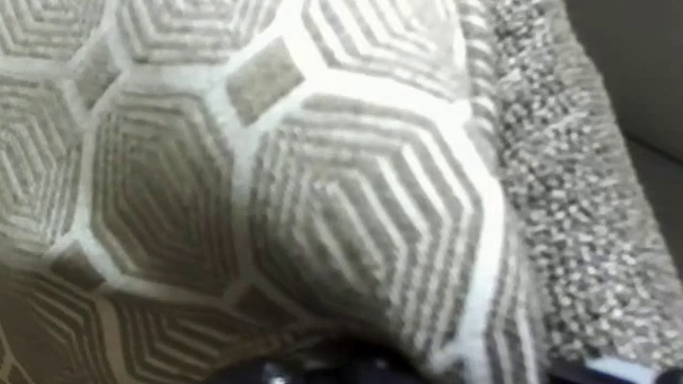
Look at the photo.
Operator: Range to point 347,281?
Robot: About 13.1 cm.
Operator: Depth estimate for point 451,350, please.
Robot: Roughly 12.4 cm from the viewpoint.
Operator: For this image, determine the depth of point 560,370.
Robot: The depth is 13.0 cm.
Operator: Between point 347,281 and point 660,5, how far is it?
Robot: Close to 43.4 cm.
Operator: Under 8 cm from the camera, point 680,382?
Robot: No.
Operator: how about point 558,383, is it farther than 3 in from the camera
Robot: Yes.
